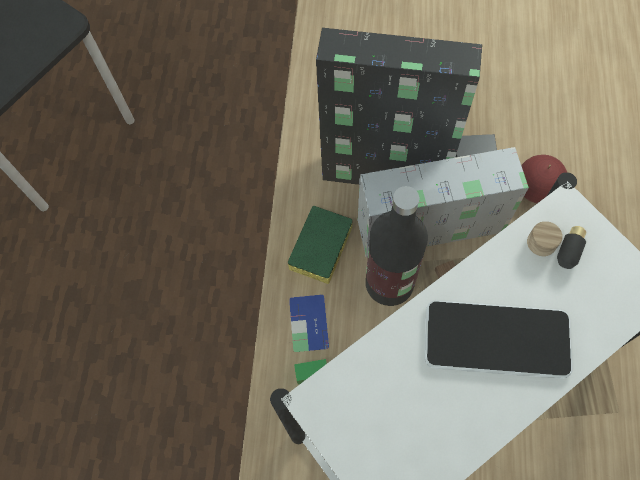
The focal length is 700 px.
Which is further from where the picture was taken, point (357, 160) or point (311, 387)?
point (357, 160)

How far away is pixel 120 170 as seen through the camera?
7.077ft

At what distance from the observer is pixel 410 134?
98.4 cm

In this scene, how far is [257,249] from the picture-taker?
2.043 metres

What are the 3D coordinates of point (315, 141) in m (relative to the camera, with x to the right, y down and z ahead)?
(-0.008, -0.167, 1.186)

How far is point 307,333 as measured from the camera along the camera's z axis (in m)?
1.058

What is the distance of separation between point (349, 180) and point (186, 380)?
0.989 metres

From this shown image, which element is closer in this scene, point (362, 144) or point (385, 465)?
point (385, 465)

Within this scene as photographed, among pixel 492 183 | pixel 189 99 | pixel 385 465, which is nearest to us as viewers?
pixel 385 465

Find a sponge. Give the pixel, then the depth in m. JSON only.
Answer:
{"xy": [320, 244], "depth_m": 1.079}

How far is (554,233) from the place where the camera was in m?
0.747

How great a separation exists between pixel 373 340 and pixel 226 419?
1226mm

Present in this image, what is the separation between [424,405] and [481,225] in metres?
0.430

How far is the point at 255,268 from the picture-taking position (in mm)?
2021

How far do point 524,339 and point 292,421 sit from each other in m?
0.275

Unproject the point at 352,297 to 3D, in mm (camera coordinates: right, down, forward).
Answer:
(50, 89, 1078)

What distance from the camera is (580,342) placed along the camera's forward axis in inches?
28.53

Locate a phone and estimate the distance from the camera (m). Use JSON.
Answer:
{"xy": [498, 339], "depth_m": 0.720}

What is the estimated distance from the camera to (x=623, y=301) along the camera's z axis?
0.740m
